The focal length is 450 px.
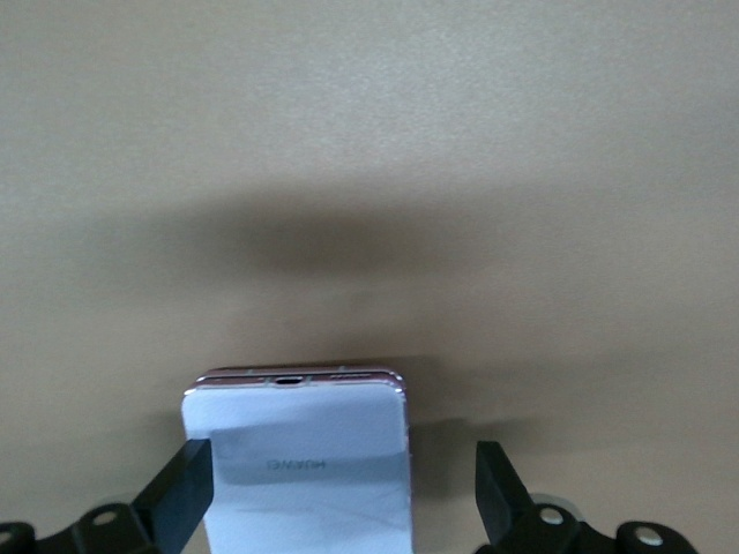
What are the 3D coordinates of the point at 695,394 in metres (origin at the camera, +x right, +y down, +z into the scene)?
(0.114, 0.040, 0.157)

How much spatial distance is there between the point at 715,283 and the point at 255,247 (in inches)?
5.91

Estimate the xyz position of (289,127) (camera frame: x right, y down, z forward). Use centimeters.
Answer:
(-2.5, -4.6, 13.2)

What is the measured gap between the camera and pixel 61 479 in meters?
0.166

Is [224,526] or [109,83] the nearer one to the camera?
[109,83]

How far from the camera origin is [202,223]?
0.460 ft

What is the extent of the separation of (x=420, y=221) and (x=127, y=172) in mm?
91

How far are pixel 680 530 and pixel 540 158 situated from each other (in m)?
0.152

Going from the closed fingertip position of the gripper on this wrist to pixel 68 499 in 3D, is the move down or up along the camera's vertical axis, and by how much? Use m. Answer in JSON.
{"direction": "down", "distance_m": 0.020}

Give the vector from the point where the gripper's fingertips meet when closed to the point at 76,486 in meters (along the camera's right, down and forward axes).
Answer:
(-0.101, 0.015, 0.002)

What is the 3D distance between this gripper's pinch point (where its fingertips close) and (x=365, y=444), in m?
0.027

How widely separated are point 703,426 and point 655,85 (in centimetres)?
12.0

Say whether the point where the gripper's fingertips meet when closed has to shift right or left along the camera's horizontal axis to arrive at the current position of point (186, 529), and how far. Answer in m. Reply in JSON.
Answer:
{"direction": "left", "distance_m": 0.044}

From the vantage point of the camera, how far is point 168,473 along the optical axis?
0.125 metres

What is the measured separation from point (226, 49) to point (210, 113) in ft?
0.061

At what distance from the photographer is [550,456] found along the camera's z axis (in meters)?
0.163

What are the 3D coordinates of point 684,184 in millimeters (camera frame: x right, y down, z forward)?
(96, -30, 137)

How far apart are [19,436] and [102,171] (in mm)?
104

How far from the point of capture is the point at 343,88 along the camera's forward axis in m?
0.130

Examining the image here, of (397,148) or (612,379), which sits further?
(612,379)

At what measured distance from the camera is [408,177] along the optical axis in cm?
13.6

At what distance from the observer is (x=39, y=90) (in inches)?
5.10

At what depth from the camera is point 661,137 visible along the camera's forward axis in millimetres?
134

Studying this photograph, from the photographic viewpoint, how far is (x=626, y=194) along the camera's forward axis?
138 millimetres
